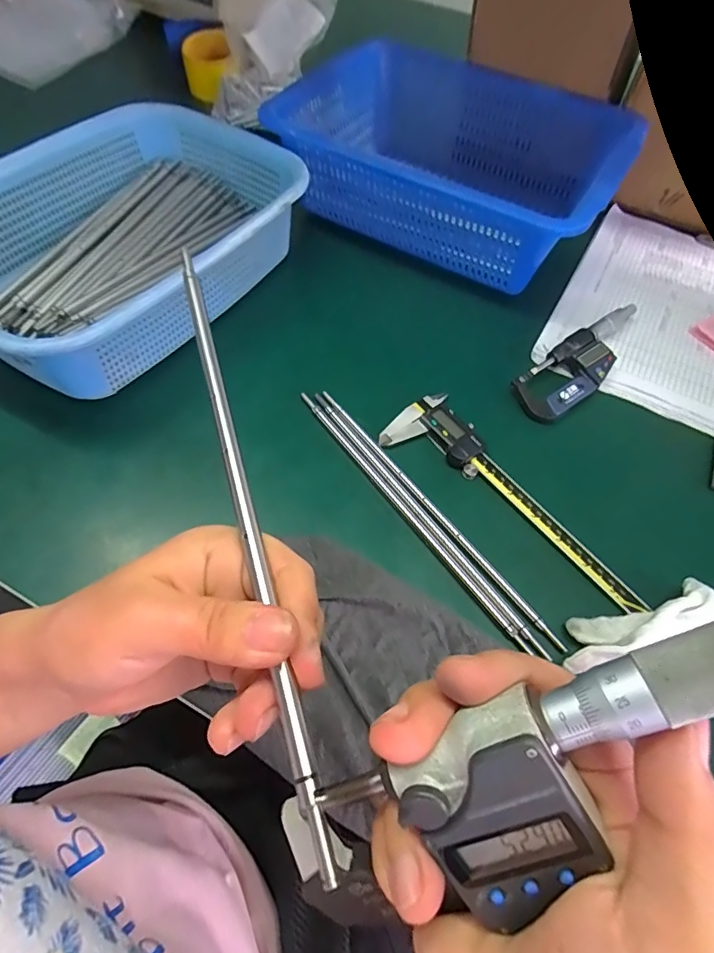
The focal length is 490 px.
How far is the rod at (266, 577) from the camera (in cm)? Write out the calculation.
Endpoints: (185, 254), (330, 893)
Physical span ~ 26.2 cm
Span in pixels = sqrt((330 - 185)**2 + (893 - 254)**2) = 655 px
Distance from the camera = focal length * physical span / span in pixels = 490 * 26.2 / 655 = 19.6 cm
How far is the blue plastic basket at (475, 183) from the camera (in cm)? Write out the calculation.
Endpoints: (265, 102), (600, 212)
Physical span ~ 40.0 cm
Span in pixels = sqrt((600 - 265)**2 + (212 - 102)**2) = 353 px
Distance from the camera = focal length * physical span / span in pixels = 490 * 40.0 / 353 = 55.5 cm
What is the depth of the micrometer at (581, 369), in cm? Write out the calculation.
Endpoints: (516, 398), (636, 308)
Physical span ~ 14.3 cm
Span in pixels = sqrt((636 - 516)**2 + (398 - 308)**2) = 150 px
Distance from the camera = focal length * physical span / span in pixels = 490 * 14.3 / 150 = 46.7 cm
